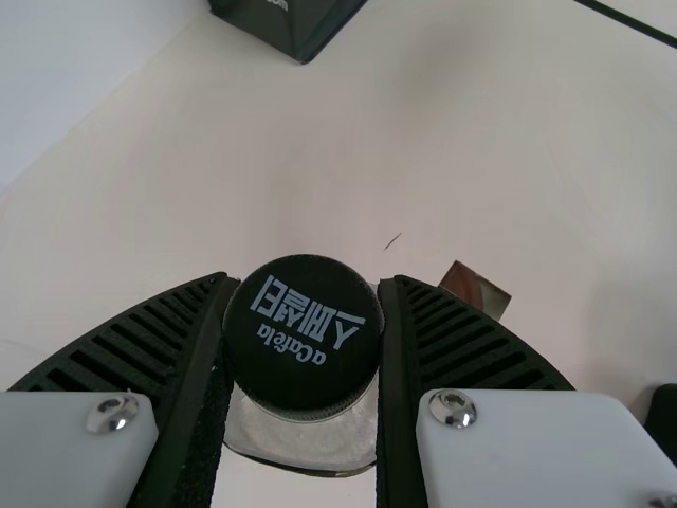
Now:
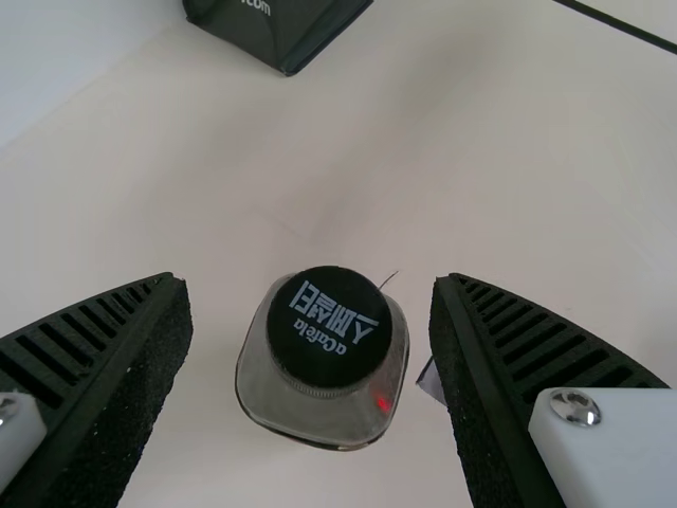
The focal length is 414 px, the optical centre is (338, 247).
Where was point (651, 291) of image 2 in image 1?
[609, 249]
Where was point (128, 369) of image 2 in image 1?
on the gripper
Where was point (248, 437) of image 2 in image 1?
hidden
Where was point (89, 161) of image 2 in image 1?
[137, 145]
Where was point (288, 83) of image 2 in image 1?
[302, 70]
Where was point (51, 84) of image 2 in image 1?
[100, 77]
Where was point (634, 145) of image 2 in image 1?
[606, 123]
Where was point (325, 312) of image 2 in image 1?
moved
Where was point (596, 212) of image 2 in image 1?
[568, 182]
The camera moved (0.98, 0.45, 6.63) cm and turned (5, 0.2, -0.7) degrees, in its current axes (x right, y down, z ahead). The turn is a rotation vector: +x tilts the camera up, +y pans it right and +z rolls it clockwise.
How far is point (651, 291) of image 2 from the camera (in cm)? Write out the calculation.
In image 1: (609, 249)
Lens distortion: small
Without the rotation = (609, 249) rotated by (-5, -0.2, 0.7) degrees = (608, 289)
Shift in x = 608 − 651 = -43 px
Pixels from centre = 608 − 338 = 270 px
Depth = (focal length × move right − pixels from centre × move ahead) / shift = (414 × 0.98 − 270 × 6.63) / (-43) = (405.72 − 1790.1) / (-43) = -1384.38 / (-43) = 32.2 cm
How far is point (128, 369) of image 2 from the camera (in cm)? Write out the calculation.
In image 1: it moves with the camera, so can't triangulate
Depth ≈ 8.2 cm
